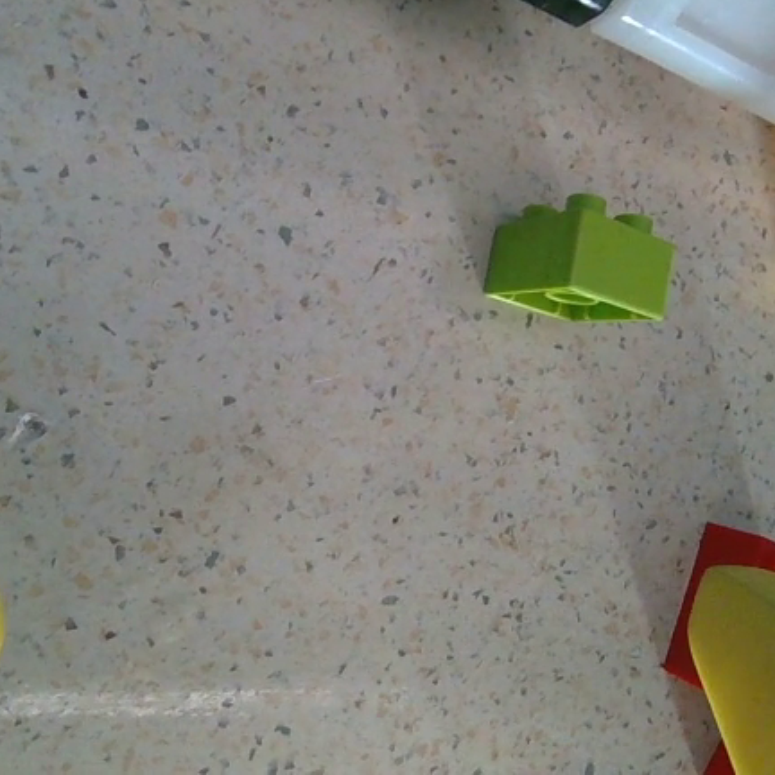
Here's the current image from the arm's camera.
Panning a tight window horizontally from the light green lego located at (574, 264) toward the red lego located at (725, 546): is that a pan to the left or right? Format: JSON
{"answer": "right"}
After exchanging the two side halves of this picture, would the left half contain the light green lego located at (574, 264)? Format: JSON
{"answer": "yes"}
